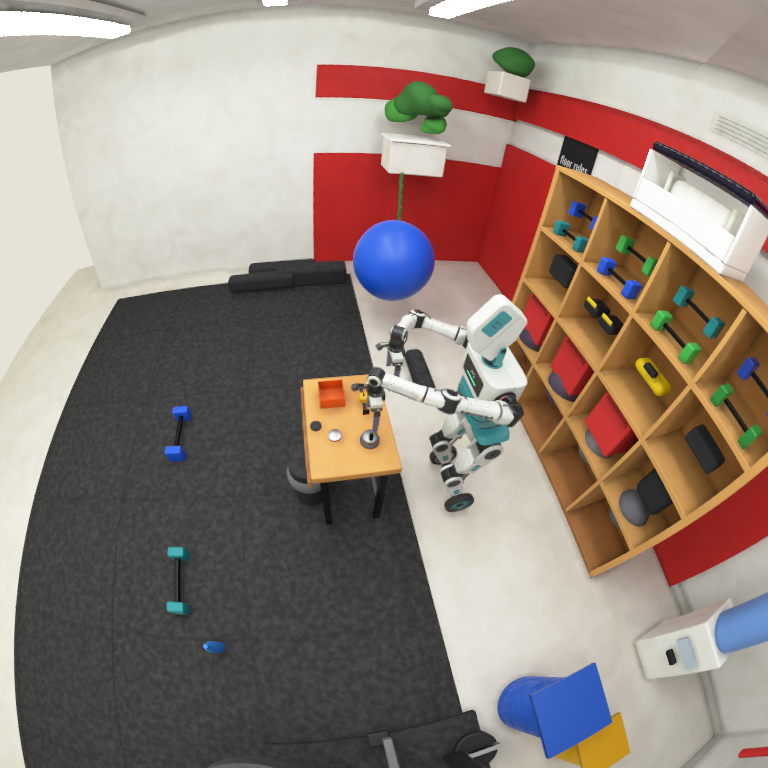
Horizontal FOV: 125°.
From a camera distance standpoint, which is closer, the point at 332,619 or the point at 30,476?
the point at 332,619

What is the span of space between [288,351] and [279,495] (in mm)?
1466

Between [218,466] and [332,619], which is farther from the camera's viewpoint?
[218,466]

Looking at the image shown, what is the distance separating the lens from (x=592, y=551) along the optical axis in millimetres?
2111

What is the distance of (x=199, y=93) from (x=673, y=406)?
16.009 ft

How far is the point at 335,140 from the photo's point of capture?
10.930ft

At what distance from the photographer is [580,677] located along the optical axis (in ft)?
3.696

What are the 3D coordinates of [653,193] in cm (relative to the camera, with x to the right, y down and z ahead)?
(142.7, -100.8, 129.2)

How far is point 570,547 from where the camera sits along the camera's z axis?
7.141 feet

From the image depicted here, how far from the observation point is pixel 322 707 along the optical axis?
54.39 inches

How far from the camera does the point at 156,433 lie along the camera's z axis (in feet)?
8.165

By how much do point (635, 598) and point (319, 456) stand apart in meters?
2.579

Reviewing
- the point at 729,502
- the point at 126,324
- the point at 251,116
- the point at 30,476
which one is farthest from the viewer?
the point at 126,324

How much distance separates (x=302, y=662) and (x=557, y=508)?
2.102 metres

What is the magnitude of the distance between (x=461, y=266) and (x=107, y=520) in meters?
5.057

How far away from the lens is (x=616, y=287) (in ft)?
5.909

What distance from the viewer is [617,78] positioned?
177.1 centimetres

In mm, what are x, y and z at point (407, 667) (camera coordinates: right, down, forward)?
(137, 1657, 1598)

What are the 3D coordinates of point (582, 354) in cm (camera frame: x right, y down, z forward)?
(133.8, -19.9, 212.0)

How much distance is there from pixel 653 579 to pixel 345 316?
152.48 inches

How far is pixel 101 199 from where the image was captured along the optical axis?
296.9 cm

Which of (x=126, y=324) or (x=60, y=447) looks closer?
(x=60, y=447)

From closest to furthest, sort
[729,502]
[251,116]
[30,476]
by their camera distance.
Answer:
[729,502], [30,476], [251,116]
